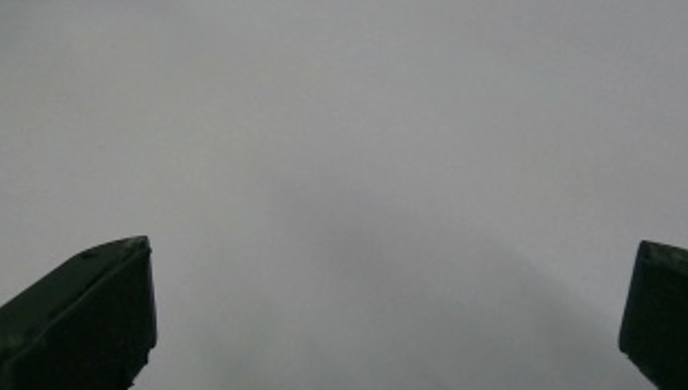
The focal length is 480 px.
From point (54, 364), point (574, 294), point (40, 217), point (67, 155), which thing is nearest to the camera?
point (54, 364)

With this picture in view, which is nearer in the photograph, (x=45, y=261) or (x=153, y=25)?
(x=45, y=261)

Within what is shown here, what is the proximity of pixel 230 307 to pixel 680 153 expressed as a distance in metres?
0.175

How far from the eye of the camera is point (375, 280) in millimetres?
150

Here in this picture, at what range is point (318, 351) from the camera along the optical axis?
136 millimetres

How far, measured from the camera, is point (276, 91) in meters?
0.214

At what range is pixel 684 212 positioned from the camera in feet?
0.540

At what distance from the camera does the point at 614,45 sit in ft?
0.760

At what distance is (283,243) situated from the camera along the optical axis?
0.527 feet

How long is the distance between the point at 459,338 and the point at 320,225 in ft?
0.192

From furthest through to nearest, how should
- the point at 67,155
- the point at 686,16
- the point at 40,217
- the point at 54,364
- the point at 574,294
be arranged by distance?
the point at 686,16
the point at 67,155
the point at 40,217
the point at 574,294
the point at 54,364

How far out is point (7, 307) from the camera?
6.3 cm

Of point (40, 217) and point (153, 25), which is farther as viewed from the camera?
point (153, 25)

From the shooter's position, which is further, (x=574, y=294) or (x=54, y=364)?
(x=574, y=294)

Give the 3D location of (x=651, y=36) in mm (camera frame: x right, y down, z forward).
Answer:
(149, -77, 235)

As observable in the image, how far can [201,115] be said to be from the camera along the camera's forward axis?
20.5 centimetres

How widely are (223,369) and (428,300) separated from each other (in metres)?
0.063

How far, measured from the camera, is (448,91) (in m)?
0.211

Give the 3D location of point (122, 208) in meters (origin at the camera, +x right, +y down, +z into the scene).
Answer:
(-0.080, 0.005, 0.172)

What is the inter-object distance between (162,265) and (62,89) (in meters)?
0.118

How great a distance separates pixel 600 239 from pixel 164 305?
0.468 feet

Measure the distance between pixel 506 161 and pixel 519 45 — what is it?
0.081m

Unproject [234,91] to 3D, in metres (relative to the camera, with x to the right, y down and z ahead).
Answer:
(-0.049, -0.046, 0.215)
